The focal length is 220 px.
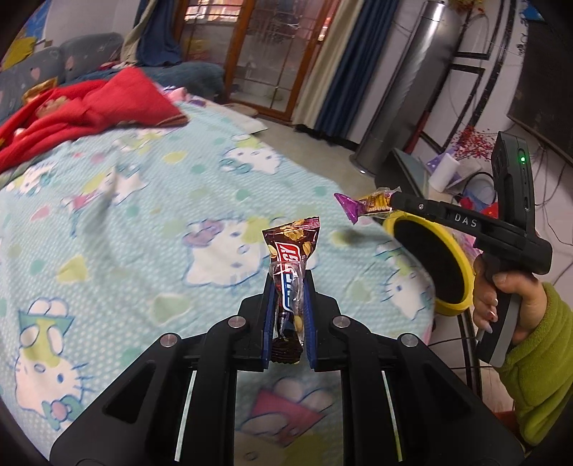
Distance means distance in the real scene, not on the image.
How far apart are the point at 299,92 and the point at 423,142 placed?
1.276m

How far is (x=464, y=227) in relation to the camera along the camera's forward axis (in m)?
0.133

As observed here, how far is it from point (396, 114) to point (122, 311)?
187.5cm

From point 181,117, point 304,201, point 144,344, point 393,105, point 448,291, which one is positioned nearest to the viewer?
point 144,344

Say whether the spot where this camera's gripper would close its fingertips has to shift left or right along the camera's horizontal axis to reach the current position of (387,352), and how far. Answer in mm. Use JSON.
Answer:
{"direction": "right", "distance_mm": 36}

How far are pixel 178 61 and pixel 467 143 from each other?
2.392m

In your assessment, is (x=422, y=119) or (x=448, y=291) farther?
(x=422, y=119)

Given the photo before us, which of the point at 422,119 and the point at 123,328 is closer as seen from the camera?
the point at 123,328

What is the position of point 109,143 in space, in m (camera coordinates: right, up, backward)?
(-0.282, 0.136, -0.249)

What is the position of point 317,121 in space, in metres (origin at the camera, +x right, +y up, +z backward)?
(0.285, 0.979, -1.844)

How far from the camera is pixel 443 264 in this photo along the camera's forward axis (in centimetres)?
45.5

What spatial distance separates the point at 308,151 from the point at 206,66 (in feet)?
4.113

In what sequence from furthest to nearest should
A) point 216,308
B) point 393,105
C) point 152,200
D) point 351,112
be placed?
point 351,112, point 393,105, point 152,200, point 216,308

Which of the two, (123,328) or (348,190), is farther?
(348,190)

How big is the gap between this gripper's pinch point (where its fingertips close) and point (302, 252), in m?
0.026

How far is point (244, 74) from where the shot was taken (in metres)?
1.950

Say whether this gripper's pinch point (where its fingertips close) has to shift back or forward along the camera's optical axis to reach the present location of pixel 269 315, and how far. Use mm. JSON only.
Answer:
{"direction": "back", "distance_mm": 50}

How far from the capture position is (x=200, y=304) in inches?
5.82

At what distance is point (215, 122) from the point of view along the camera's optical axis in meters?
0.367

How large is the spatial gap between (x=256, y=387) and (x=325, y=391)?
0.047 meters

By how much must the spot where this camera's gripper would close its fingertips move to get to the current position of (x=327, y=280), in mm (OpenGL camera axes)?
(39, -14, -69)

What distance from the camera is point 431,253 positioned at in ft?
1.595

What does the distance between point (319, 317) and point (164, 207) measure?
193mm

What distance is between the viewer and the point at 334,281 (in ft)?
0.658

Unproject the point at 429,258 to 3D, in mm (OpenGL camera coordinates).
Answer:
(381, -80, -491)

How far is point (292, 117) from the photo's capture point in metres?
2.076

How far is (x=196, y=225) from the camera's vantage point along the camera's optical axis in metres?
0.200
